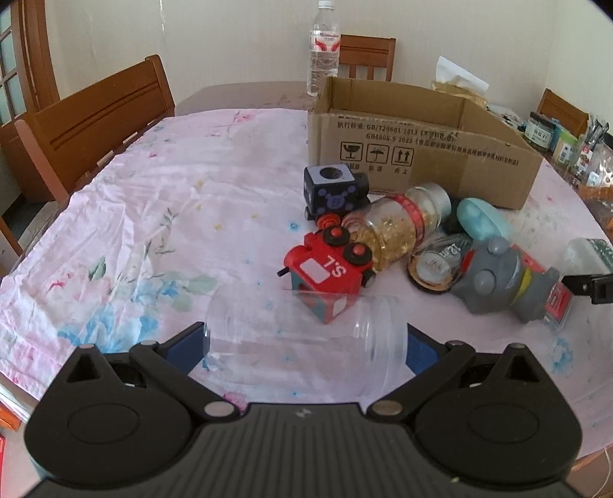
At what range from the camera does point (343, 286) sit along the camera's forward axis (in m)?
0.161

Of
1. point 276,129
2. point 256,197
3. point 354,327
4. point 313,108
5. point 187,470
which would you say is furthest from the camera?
point 276,129

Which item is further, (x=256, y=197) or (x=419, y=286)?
(x=256, y=197)

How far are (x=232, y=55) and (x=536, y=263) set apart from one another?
56.26 inches

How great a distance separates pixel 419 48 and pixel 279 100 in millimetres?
1011

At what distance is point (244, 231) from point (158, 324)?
102 mm

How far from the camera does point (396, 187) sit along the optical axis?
0.867ft

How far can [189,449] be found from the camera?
44 mm

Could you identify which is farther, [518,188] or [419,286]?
[518,188]

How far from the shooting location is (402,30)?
936mm

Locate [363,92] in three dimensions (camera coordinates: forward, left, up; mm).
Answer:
(403, -97, 269)

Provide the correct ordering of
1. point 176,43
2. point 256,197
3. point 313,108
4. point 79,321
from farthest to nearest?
point 176,43 > point 256,197 > point 313,108 > point 79,321

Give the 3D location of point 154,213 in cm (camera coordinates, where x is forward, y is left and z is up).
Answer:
(24.2, 14.1, 4.2)

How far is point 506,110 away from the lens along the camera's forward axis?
40.26 inches

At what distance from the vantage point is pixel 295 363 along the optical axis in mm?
126

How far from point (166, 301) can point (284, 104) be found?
1.476 ft

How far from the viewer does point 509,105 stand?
1.088m

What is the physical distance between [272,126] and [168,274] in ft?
0.936

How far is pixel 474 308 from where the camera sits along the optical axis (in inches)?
6.68

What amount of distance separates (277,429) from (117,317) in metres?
0.170

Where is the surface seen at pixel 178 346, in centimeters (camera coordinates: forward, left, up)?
(10.3, 5.0, -3.6)

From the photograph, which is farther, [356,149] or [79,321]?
[356,149]

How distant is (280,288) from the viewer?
0.191 meters
